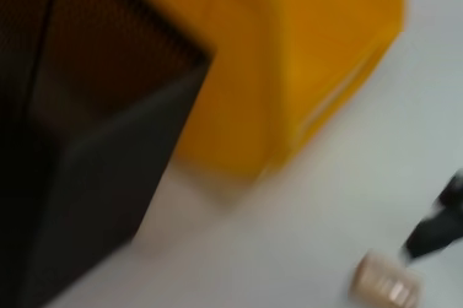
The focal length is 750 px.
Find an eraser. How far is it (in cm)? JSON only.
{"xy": [385, 286], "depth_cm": 37.0}
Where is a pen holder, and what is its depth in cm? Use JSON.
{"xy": [66, 120], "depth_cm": 31.8}
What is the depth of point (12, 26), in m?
0.279
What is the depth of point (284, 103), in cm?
32.1
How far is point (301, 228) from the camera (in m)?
0.386
